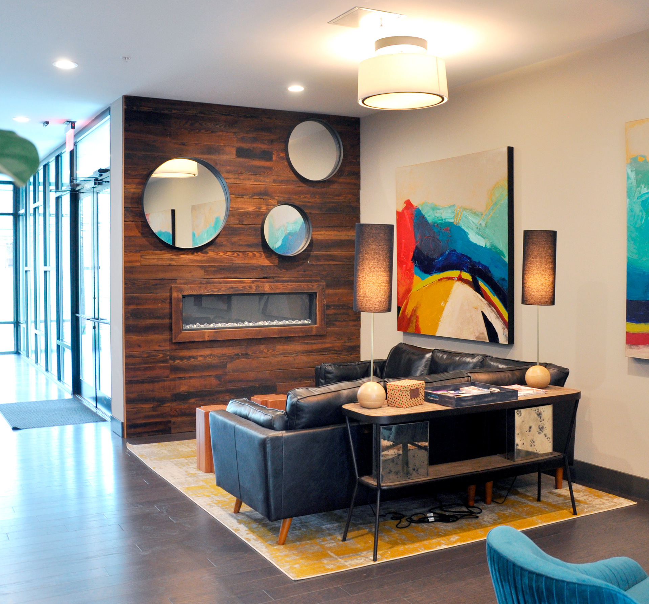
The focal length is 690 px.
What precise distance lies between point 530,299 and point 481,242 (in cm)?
115

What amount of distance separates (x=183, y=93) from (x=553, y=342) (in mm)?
3654

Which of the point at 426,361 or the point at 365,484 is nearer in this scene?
the point at 365,484

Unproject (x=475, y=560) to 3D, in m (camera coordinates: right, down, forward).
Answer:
(0.74, 1.28, 3.42)

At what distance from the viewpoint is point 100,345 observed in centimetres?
694

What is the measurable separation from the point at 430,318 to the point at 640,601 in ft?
13.9

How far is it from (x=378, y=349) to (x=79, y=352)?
3404mm

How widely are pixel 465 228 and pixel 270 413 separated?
271cm

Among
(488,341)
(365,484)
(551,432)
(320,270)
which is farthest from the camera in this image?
(320,270)

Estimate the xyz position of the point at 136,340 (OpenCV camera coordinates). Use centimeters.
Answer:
(-165, 34, 609)

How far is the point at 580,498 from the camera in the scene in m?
4.40

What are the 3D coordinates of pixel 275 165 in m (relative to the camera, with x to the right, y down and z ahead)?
(-0.47, -1.31, 6.67)

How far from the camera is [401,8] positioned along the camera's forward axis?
13.0 feet

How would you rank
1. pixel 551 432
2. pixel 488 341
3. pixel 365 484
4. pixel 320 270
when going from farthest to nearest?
pixel 320 270
pixel 488 341
pixel 551 432
pixel 365 484

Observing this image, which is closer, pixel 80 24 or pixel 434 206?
pixel 80 24

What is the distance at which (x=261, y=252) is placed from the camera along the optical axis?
6.63 m

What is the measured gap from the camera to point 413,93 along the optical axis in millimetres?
4273

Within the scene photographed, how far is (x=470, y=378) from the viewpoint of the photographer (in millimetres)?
4226

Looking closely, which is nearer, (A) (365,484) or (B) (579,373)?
(A) (365,484)

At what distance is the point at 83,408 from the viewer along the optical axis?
7.26 metres

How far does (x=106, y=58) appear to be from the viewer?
16.0 feet

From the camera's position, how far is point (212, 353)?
6434 mm

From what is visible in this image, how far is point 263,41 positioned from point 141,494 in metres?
3.05
